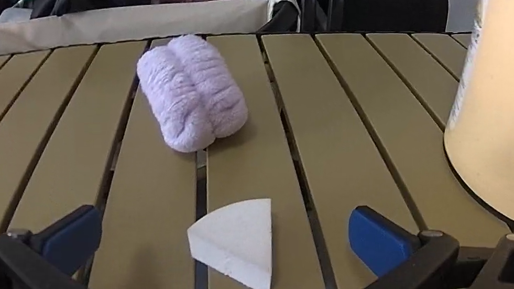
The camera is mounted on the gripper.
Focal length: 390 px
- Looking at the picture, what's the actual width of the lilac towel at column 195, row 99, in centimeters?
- Around 5.2 centimeters across.
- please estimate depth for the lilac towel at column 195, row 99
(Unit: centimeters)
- 22.2 centimeters, roughly.
